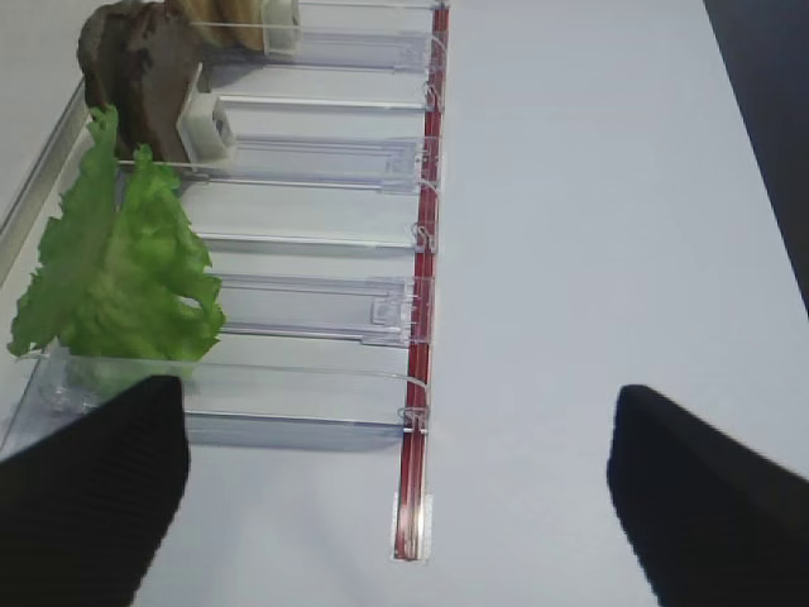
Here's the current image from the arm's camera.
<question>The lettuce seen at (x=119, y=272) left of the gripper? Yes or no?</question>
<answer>Yes</answer>
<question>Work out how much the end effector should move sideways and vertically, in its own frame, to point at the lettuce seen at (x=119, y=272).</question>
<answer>To center the lettuce seen at (x=119, y=272) on the tool axis, the gripper moves 12.3 cm to the left and 2.6 cm down.</answer>
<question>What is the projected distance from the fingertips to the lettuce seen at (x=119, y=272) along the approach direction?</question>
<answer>Along where the gripper points, the separation between its tips and the lettuce seen at (x=119, y=272) is 14.8 cm.</answer>
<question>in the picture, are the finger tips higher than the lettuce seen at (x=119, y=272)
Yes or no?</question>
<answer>No.</answer>
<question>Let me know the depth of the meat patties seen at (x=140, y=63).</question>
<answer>The meat patties seen at (x=140, y=63) have a depth from the camera of 30.3 cm.</answer>
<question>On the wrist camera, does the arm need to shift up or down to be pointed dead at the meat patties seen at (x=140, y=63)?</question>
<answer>To aim directly at the meat patties seen at (x=140, y=63), the end effector must shift, in its own camera frame, up.</answer>
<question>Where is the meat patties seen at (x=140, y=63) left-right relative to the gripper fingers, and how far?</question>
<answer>In the left-right direction, the meat patties seen at (x=140, y=63) are displaced from the claw by 12.8 cm to the left.</answer>
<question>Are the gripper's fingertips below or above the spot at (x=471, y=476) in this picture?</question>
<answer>The gripper's fingertips appear above the spot at (x=471, y=476) in the picture.</answer>
